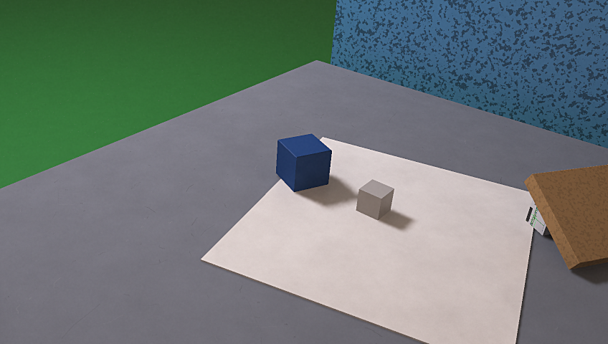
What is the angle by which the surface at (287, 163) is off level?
90°
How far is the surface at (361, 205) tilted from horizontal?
90°
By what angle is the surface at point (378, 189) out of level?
0°
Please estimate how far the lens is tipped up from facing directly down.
60°
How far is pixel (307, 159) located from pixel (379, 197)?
10.7 cm
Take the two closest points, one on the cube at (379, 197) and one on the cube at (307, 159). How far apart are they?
6.2 cm
